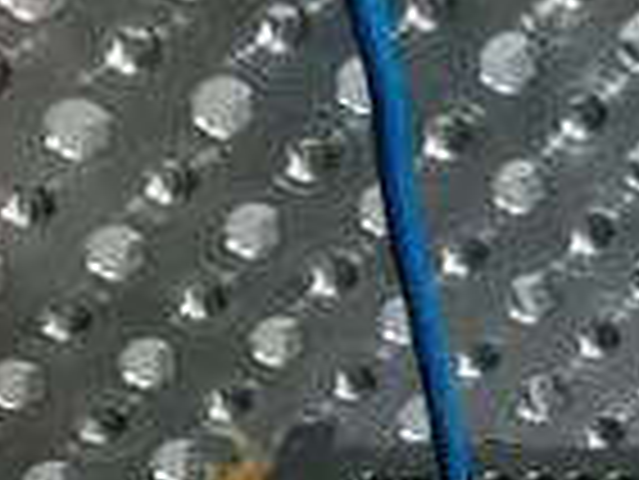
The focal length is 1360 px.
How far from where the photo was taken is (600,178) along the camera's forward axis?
200 mm

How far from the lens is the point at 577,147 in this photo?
0.197 metres

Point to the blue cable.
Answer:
[378, 97]

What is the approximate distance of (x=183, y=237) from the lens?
20.1 cm

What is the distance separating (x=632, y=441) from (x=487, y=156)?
0.190 ft

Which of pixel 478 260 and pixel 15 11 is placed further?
pixel 478 260

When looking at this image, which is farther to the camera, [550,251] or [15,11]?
[550,251]

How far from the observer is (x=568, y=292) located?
21.0 cm

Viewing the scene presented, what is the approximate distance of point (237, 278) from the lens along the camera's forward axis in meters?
0.206

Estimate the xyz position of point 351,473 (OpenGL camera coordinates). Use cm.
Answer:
(0.3, -2.2, -12.6)

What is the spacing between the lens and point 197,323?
209 mm

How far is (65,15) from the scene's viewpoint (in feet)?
0.602

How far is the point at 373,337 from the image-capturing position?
8.35 inches

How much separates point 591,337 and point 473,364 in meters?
0.020

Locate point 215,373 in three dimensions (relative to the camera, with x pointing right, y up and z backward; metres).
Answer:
(-0.016, -0.021, -0.214)

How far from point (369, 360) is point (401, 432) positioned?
16 millimetres

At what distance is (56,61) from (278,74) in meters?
0.029
